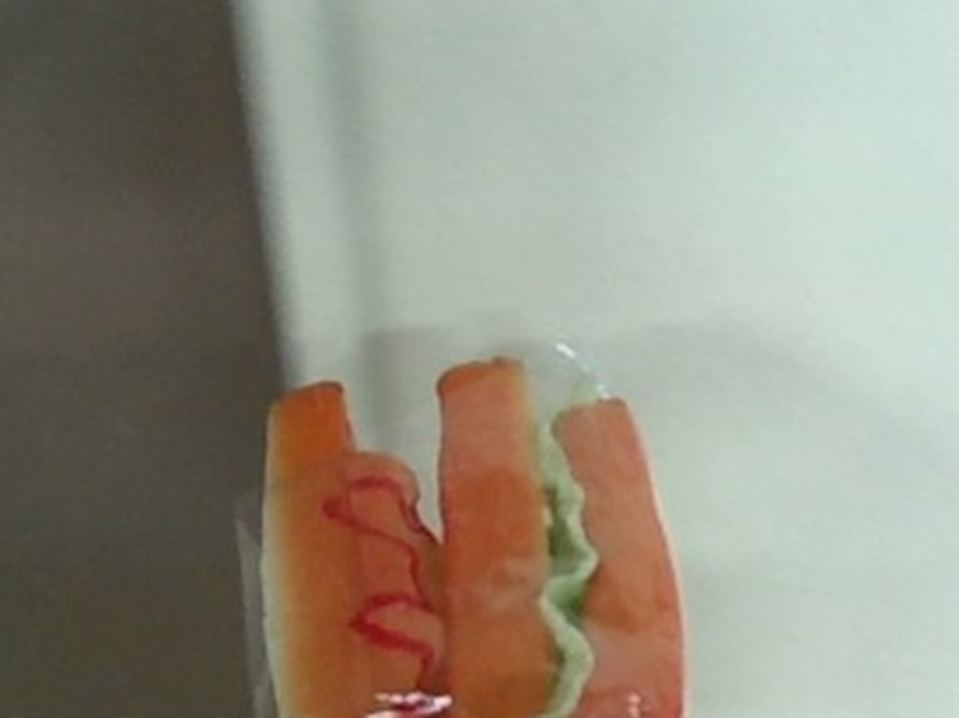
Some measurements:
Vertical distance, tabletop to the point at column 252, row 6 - 0 mm
